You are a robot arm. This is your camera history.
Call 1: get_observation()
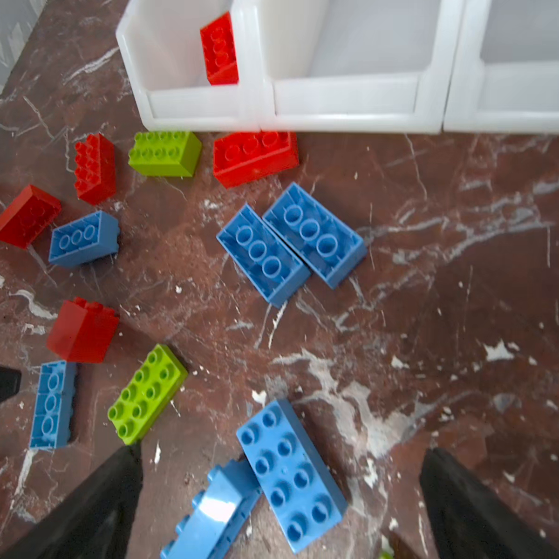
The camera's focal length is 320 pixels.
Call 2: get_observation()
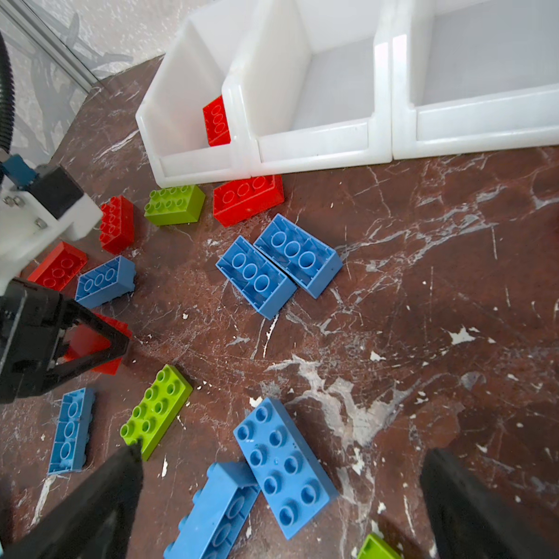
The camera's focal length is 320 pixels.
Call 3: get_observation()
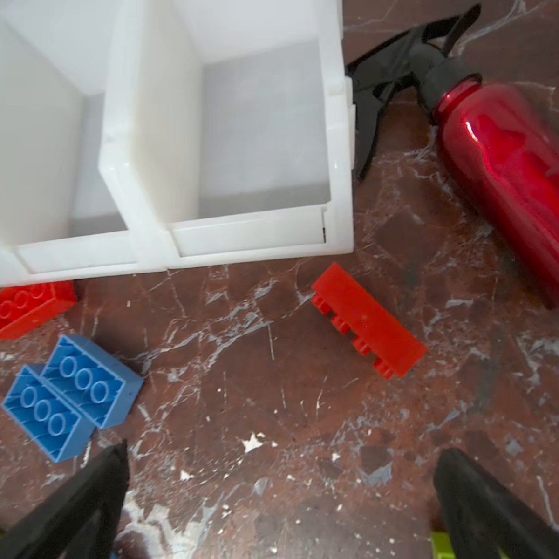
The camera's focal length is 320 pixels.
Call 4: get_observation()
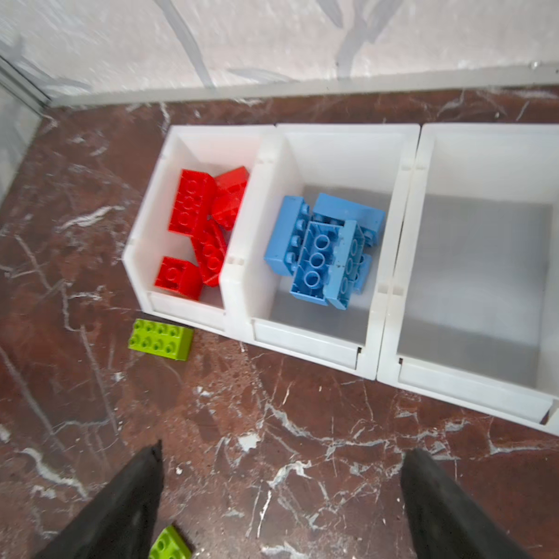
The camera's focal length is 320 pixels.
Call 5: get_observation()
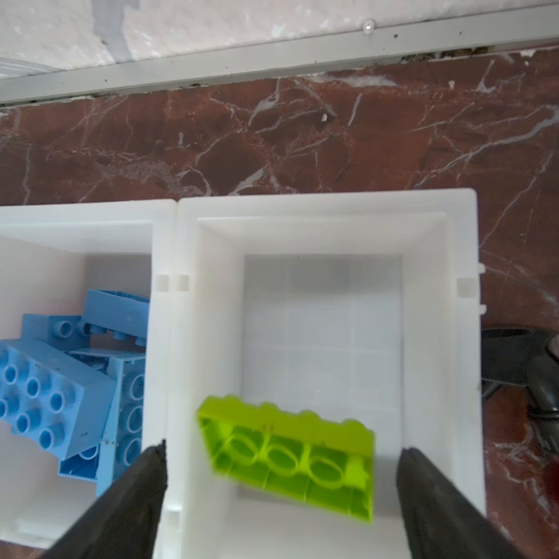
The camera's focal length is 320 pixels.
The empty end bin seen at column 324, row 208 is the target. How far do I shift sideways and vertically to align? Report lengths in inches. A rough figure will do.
The offset is 1in right and 2in up.
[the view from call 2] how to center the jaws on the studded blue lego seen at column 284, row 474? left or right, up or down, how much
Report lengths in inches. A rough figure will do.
Adjust 0in right and 3in down.
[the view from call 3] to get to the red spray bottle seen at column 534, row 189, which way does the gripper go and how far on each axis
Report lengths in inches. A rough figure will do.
The red spray bottle seen at column 534, row 189 is 5in right, 2in up and 3in forward.
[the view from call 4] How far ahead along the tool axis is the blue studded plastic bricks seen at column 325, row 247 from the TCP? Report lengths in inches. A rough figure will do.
8in ahead.
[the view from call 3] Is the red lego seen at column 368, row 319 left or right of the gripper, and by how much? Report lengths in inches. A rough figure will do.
It's 2in right.
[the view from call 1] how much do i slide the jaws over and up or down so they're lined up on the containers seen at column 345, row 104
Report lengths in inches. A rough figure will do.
Translate 2in right and 4in up.
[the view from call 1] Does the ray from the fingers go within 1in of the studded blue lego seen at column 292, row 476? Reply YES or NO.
NO
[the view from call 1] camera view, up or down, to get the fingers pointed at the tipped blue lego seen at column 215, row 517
Down.
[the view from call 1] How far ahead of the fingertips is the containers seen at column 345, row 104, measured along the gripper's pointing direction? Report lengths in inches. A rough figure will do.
The containers seen at column 345, row 104: 6in.
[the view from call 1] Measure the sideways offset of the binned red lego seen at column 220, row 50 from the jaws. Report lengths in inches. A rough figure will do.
Roughly 2in left for the binned red lego seen at column 220, row 50.
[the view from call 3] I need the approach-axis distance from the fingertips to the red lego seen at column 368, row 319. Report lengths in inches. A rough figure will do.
Something like 3in.
